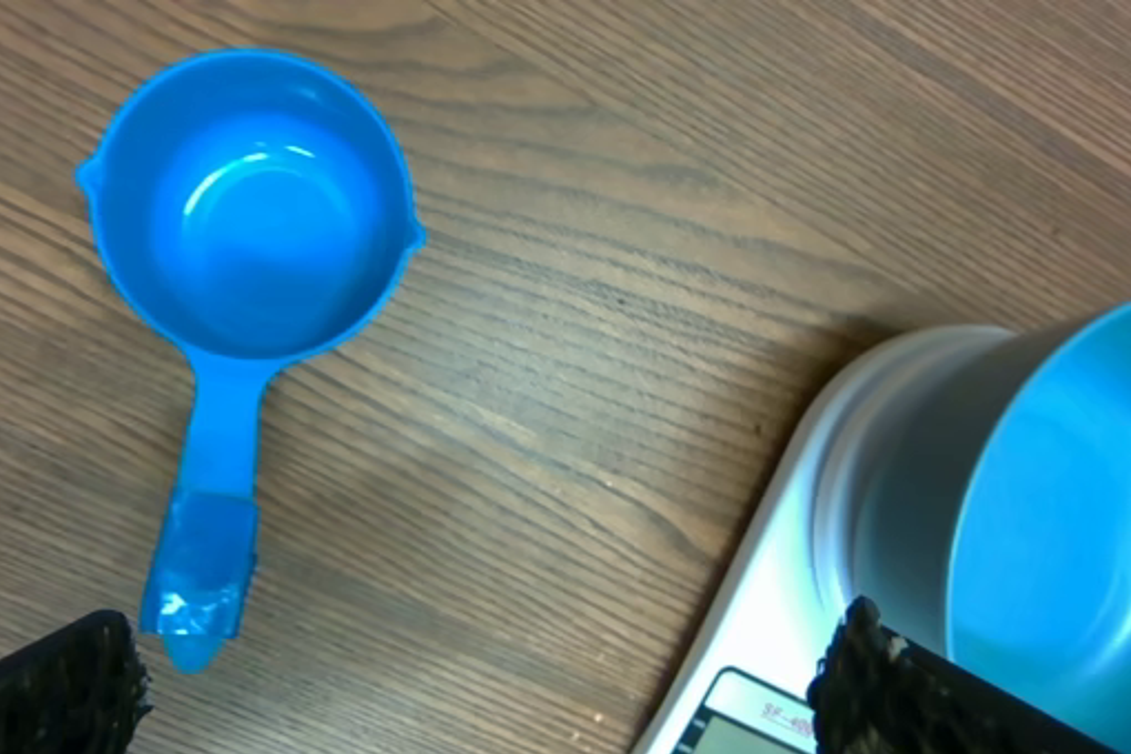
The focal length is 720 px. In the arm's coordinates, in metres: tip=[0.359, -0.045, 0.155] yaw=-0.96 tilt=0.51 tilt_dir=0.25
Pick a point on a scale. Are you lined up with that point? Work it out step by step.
Scale: at (759, 715)
Spot straight below the gripper: (401, 502)
Error right in the picture ~ 0.128 m
Error up in the picture ~ -0.076 m
Picture right, in the arm's axes = (cos(yaw), sin(yaw)) = (cos(-0.96), sin(-0.96)) = (0.574, -0.819)
Picture up, in the arm's axes = (-sin(yaw), cos(yaw)) = (0.819, 0.574)
Move = error right * picture right + error up * picture up = 0.128 * (0.574, -0.819) + (-0.076) * (0.819, 0.574) = (0.011, -0.148) m
New position = tip + move = (0.359, -0.045) + (0.011, -0.148) = (0.370, -0.193) m
Distance to move = sqrt(0.011**2 + (-0.148)**2) = 0.148 m
Lined up (within 0.02 m)? 0.148 >= 0.02, so no
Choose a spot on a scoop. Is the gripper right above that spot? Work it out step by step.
Scoop: at (245, 211)
Spot straight below the gripper: (401, 502)
Error right in the picture ~ -0.054 m
Error up in the picture ~ 0.099 m
Picture right, in the arm's axes = (cos(yaw), sin(yaw)) = (cos(-0.96), sin(-0.96)) = (0.574, -0.819)
Picture up, in the arm's axes = (-sin(yaw), cos(yaw)) = (0.819, 0.574)
Move = error right * picture right + error up * picture up = -0.054 * (0.574, -0.819) + 0.099 * (0.819, 0.574) = (0.050, 0.101) m
New position = tip + move = (0.359, -0.045) + (0.050, 0.101) = (0.409, 0.056) m
Distance to move = sqrt(0.050**2 + 0.101**2) = 0.113 m
Lined up (within 0.02 m)? 0.113 >= 0.02, so no
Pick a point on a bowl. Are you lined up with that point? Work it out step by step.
Bowl: at (1092, 511)
Spot straight below the gripper: (401, 502)
Error right in the picture ~ 0.251 m
Error up in the picture ~ -0.001 m
Picture right, in the arm's axes = (cos(yaw), sin(yaw)) = (cos(-0.96), sin(-0.96)) = (0.574, -0.819)
Picture up, in the arm's axes = (-sin(yaw), cos(yaw)) = (0.819, 0.574)
Move = error right * picture right + error up * picture up = 0.251 * (0.574, -0.819) + (-0.001) * (0.819, 0.574) = (0.143, -0.206) m
New position = tip + move = (0.359, -0.045) + (0.143, -0.206) = (0.502, -0.251) m
Distance to move = sqrt(0.143**2 + (-0.206)**2) = 0.251 m
Lined up (within 0.02 m)? 0.251 >= 0.02, so no
